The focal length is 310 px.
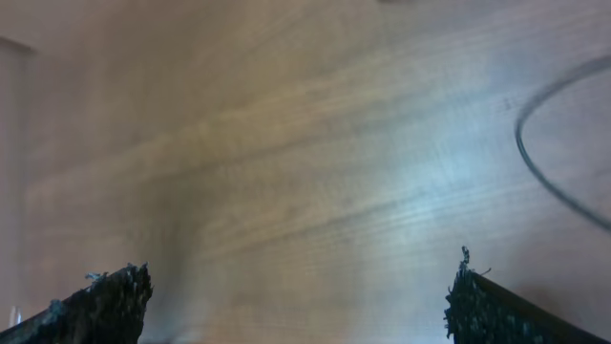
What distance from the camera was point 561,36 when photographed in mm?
279

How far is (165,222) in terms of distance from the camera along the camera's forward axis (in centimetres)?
52.3

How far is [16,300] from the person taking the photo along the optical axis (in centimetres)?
77.8

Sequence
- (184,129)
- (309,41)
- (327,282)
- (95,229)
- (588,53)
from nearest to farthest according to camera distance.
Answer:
(588,53)
(327,282)
(309,41)
(184,129)
(95,229)

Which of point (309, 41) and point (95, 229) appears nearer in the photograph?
point (309, 41)

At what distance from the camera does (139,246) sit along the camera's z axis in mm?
551

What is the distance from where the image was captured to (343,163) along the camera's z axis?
37.4cm

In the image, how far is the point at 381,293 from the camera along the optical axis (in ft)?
1.108

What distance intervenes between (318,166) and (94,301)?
0.328 meters

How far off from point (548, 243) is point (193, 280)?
0.453 meters

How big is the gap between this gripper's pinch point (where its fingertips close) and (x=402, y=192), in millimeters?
265

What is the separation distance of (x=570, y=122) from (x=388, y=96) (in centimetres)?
16.7

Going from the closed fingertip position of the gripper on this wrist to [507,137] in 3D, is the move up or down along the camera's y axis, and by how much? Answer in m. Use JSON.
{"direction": "up", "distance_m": 0.067}

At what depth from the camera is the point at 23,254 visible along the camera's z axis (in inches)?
30.80

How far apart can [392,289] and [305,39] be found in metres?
0.329

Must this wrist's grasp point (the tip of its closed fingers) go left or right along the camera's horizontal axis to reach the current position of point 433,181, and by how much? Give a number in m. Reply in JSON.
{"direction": "right", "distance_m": 0.137}

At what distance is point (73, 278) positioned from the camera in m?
0.655

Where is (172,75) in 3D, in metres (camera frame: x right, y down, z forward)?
(-0.233, -0.169, 0.550)

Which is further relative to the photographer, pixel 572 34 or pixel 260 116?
pixel 260 116

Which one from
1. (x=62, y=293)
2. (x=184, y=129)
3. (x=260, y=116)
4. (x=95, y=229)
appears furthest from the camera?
(x=62, y=293)

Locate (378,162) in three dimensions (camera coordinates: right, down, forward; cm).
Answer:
(8.6, -0.9, 35.2)

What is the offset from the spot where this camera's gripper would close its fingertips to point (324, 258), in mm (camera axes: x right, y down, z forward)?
(26, 71, 280)

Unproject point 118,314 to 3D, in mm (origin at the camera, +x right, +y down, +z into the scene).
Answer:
(-48, 37, 79)

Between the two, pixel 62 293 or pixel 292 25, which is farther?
pixel 62 293

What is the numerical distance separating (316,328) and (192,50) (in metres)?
0.474

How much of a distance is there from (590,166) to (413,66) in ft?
0.605

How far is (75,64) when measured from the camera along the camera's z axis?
73.7 centimetres
